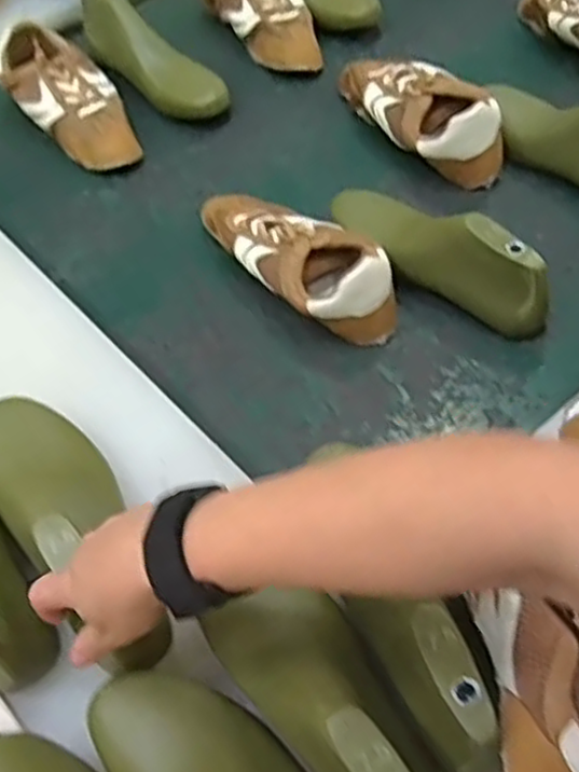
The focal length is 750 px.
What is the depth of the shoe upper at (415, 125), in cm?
81.7
